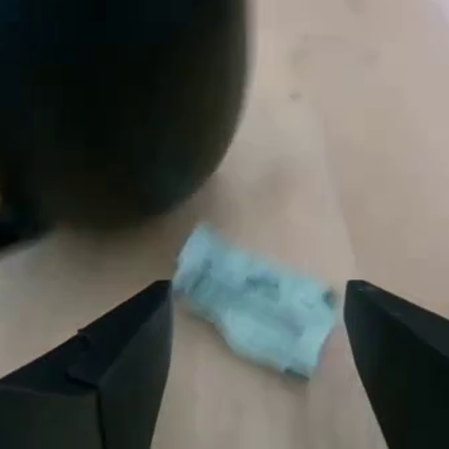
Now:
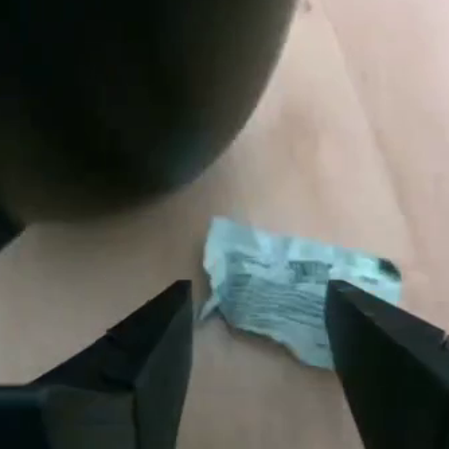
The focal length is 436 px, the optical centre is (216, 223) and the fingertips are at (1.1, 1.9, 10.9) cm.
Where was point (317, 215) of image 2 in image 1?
[282, 247]
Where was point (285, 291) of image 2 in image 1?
[249, 303]
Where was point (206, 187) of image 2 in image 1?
[194, 217]
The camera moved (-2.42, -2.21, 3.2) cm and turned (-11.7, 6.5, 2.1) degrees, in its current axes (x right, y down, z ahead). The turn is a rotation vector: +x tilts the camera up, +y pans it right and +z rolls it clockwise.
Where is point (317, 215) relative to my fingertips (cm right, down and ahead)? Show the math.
Same point in image 1: (282, 247)
Lens distortion: small
Without the rotation = (282, 247) rotated by (11.7, -6.5, -2.1) degrees = (231, 156)
Parallax in x = 231 - 317 = -86 px
Pixels from centre = 231 - 216 = 15 px
Depth = (focal length * move right - pixels from centre * move ahead) / parallax = (436 * (-2.42) - 15 * 3.2) / (-86) = (-1055.12 - 48) / (-86) = -1103.12 / (-86) = 12.8 cm
Right of the camera = (x - centre x) * depth / focal length = (317 - 216) * 12.8 / 436 = 3.0 cm
Down from the camera = (y - centre y) * depth / focal length = (215 - 223) * 12.8 / 436 = -0.2 cm
From the fingertips = (right, down, depth) - fingertips = (3.0, -0.2, 12.8) - (1.1, 1.9, 10.9) = (1.9, -2.1, 1.9) cm
Between the fingers? no
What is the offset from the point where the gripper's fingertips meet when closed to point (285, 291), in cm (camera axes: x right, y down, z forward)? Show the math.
Same point in image 1: (249, 303)
Lens distortion: small
Without the rotation = (249, 303) rotated by (11.7, -6.5, -2.1) degrees = (200, 213)
Parallax in x = 200 - 285 = -85 px
Pixels from centre = 200 - 216 = -16 px
Depth = (focal length * move right - pixels from centre * move ahead) / parallax = (436 * (-2.42) - (-16) * 3.2) / (-85) = (-1055.12 - (-51.2)) / (-85) = -1003.92 / (-85) = 11.8 cm
Right of the camera = (x - centre x) * depth / focal length = (285 - 216) * 11.8 / 436 = 1.9 cm
Down from the camera = (y - centre y) * depth / focal length = (291 - 223) * 11.8 / 436 = 1.8 cm
From the fingertips = (right, down, depth) - fingertips = (1.9, 1.8, 11.8) - (1.1, 1.9, 10.9) = (0.8, -0.1, 0.9) cm
Between the fingers? maybe
